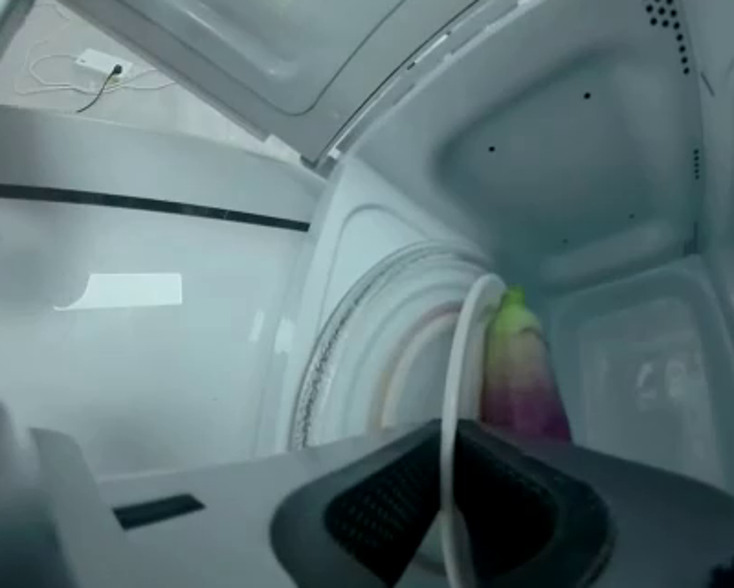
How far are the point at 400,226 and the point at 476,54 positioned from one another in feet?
0.320

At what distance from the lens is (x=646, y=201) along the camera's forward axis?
0.407ft

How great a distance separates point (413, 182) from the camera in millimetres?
157

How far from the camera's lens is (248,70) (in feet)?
0.418

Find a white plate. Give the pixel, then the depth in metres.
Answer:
[454,373], 0.111 metres

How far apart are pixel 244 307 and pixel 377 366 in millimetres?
74

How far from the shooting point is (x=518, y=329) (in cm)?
12.4

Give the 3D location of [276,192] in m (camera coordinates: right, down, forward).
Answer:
(-0.059, -0.063, 0.174)

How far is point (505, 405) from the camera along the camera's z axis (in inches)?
4.37

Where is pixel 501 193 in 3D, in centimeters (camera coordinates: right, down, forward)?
(8.5, -6.6, 15.8)

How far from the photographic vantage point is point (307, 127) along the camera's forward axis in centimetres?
15.0

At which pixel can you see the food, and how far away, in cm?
[516, 366], 11.5 cm

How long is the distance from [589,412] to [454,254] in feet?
0.641

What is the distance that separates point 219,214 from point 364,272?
0.089 metres

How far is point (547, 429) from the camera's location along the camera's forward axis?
0.099m

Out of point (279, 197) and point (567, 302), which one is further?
point (567, 302)

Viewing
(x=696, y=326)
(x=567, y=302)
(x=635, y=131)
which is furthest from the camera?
(x=567, y=302)

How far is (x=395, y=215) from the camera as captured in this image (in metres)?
0.158

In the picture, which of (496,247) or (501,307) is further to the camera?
(496,247)
